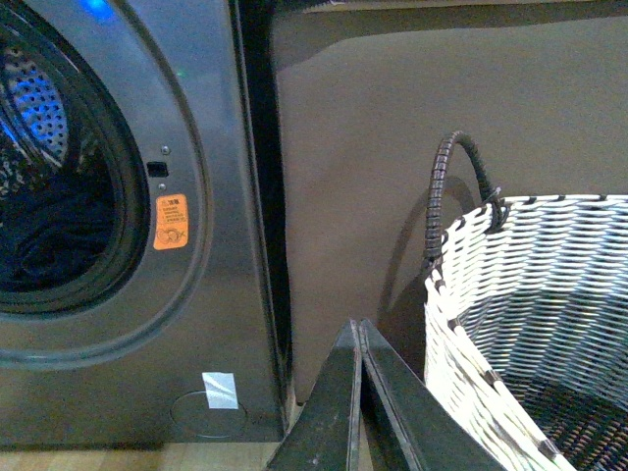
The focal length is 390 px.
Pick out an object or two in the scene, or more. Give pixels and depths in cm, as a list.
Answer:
- cabinet [392,147]: 37.5 cm
- white woven basket [531,294]: 45.4 cm
- dark handle [436,201]: 27.1 cm

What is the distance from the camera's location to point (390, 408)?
68 millimetres

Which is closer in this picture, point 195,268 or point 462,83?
point 462,83

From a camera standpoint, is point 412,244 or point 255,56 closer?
point 255,56

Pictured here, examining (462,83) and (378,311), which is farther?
(378,311)

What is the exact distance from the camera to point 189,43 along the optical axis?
1.025ft

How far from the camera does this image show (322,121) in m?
0.36

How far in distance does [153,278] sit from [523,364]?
18.83 inches

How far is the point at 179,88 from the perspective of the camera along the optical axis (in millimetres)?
332

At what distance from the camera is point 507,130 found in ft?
1.19

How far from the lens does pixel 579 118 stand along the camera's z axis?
357mm

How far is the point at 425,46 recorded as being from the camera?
1.085 feet

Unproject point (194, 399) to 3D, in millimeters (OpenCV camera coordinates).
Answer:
(-165, 220, 536)

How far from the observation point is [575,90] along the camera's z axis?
0.35 m

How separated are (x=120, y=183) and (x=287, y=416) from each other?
1.311ft

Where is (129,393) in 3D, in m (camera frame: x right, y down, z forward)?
(-0.257, 0.213, 0.537)

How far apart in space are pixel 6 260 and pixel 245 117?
0.34m

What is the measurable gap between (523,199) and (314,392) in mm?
376
